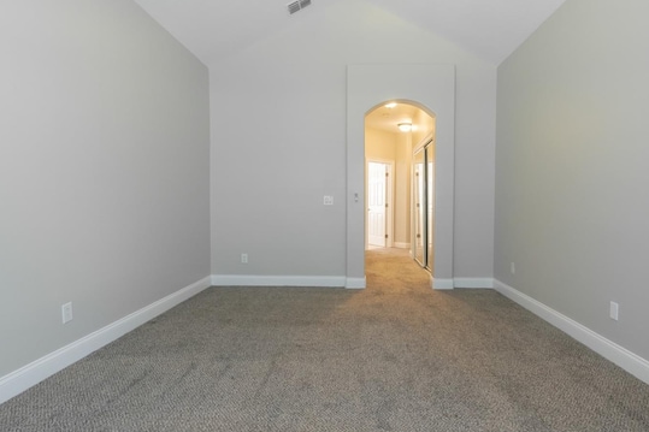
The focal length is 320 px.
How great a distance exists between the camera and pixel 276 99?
391cm

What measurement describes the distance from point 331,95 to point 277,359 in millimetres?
2953

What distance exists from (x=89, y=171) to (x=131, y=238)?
2.07ft

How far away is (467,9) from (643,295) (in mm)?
2761

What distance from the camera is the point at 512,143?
3.24m

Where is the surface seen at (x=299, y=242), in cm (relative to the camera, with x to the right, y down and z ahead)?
(-29, 32, 398)

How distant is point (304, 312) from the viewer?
9.95ft

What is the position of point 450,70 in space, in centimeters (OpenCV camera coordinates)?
(146, -167, 362)

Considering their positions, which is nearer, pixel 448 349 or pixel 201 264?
pixel 448 349

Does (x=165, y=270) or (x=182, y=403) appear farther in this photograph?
(x=165, y=270)

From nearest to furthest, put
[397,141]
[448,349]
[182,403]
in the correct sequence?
[182,403], [448,349], [397,141]

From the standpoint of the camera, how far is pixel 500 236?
3.53m

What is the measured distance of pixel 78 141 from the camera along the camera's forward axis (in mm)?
2182

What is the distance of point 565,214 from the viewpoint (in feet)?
7.88

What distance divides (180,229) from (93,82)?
1.51 m

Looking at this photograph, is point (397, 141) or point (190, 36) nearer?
point (190, 36)

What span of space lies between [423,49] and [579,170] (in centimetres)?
227

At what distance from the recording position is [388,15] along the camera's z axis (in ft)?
12.2

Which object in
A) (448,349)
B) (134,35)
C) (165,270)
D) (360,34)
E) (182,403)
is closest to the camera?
(182,403)

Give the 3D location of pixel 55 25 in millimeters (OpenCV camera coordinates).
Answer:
(-1581, -1129, 2011)

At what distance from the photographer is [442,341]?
2.33 metres

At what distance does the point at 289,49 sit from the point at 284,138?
1062mm

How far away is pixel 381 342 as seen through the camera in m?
2.34
